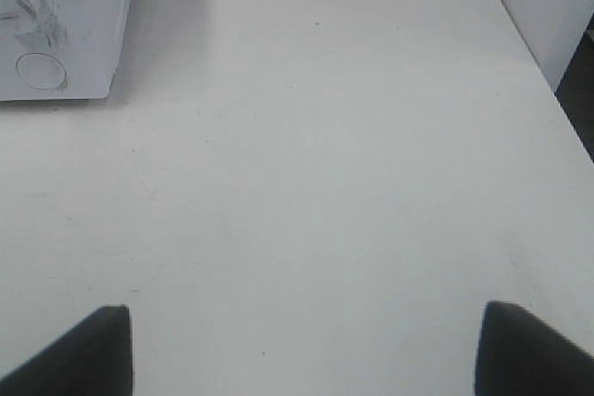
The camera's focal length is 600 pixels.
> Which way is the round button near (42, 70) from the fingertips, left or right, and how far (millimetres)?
About 197mm to the left, I think.
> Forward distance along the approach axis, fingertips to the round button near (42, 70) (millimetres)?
379mm more.
